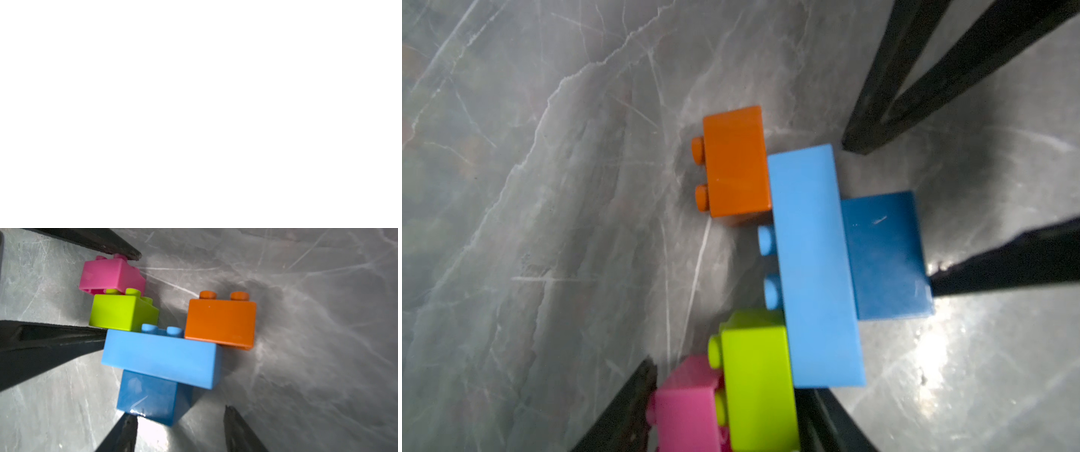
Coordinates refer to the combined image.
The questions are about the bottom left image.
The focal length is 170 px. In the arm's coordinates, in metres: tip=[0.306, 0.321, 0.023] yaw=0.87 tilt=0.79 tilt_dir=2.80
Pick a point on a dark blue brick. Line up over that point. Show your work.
Dark blue brick: pixel (148, 398)
Going straight down, the gripper lands at: (177, 416)
Error right in the image ≈ -0.006 m
Error up in the image ≈ 0.012 m
Image right, in the arm's axes = (cos(yaw), sin(yaw)) = (cos(0.87), sin(0.87)) = (0.645, 0.764)
Image up, in the arm's axes = (-sin(yaw), cos(yaw)) = (-0.764, 0.645)
Move = error right × image right + error up × image up = -0.006 × (0.645, 0.764) + 0.012 × (-0.764, 0.645) = (-0.013, 0.003) m
Target = tip + move = (0.306, 0.321) + (-0.013, 0.003) = (0.293, 0.324) m
Length of the move = √((-0.013)² + 0.003²) = 0.013 m
Lined up before moving (within 0.02 m)? 0.013 < 0.02, so yes
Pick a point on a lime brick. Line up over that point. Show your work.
Lime brick: pixel (122, 312)
Going straight down, the gripper lands at: (177, 416)
Error right in the image ≈ -0.023 m
Error up in the image ≈ 0.052 m
Image right, in the arm's axes = (cos(yaw), sin(yaw)) = (cos(0.87), sin(0.87)) = (0.645, 0.764)
Image up, in the arm's axes = (-sin(yaw), cos(yaw)) = (-0.764, 0.645)
Move = error right × image right + error up × image up = -0.023 × (0.645, 0.764) + 0.052 × (-0.764, 0.645) = (-0.055, 0.016) m
Target = tip + move = (0.306, 0.321) + (-0.055, 0.016) = (0.251, 0.337) m
Length of the move = √((-0.055)² + 0.016²) = 0.057 m
Lined up before moving (within 0.02 m)? 0.057 ≥ 0.02, so no
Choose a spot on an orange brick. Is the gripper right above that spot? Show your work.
Orange brick: pixel (220, 319)
Going straight down, the gripper lands at: (177, 416)
Error right in the image ≈ 0.029 m
Error up in the image ≈ 0.045 m
Image right, in the arm's axes = (cos(yaw), sin(yaw)) = (cos(0.87), sin(0.87)) = (0.645, 0.764)
Image up, in the arm's axes = (-sin(yaw), cos(yaw)) = (-0.764, 0.645)
Move = error right × image right + error up × image up = 0.029 × (0.645, 0.764) + 0.045 × (-0.764, 0.645) = (-0.016, 0.051) m
Target = tip + move = (0.306, 0.321) + (-0.016, 0.051) = (0.290, 0.372) m
Length of the move = √((-0.016)² + 0.051²) = 0.053 m
Lined up (within 0.02 m)? 0.053 ≥ 0.02, so no
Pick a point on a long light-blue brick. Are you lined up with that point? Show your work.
Long light-blue brick: pixel (162, 362)
Going straight down, the gripper lands at: (177, 416)
Error right in the image ≈ 0.002 m
Error up in the image ≈ 0.028 m
Image right, in the arm's axes = (cos(yaw), sin(yaw)) = (cos(0.87), sin(0.87)) = (0.645, 0.764)
Image up, in the arm's axes = (-sin(yaw), cos(yaw)) = (-0.764, 0.645)
Move = error right × image right + error up × image up = 0.002 × (0.645, 0.764) + 0.028 × (-0.764, 0.645) = (-0.020, 0.020) m
Target = tip + move = (0.306, 0.321) + (-0.020, 0.020) = (0.286, 0.341) m
Length of the move = √((-0.020)² + 0.020²) = 0.028 m
Lined up (within 0.02 m)? 0.028 ≥ 0.02, so no
